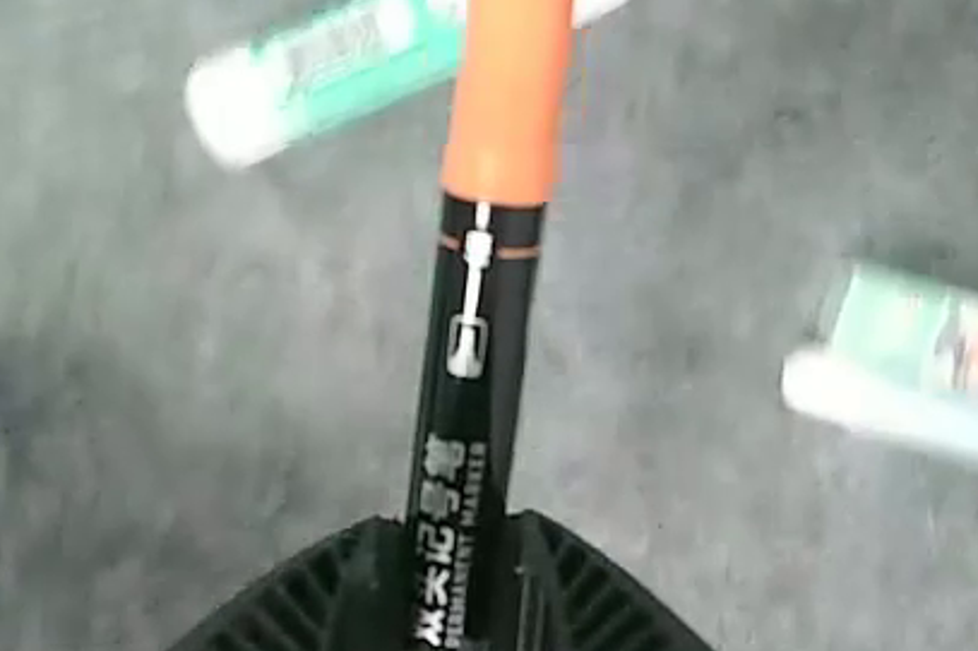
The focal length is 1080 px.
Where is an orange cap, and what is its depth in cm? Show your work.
Position in the image: (501, 147)
Opposite edges: (466, 42), (569, 55)
Size in pixels = sqrt((569 - 466)^2 + (55 - 42)^2) = 104 px
Actual size: about 1.1 cm
Depth = focal length * actual size / size in pixels = 1080 * 1.1 / 104 = 11.4 cm
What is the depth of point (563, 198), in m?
0.21
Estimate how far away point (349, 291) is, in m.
0.22
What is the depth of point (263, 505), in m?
0.23
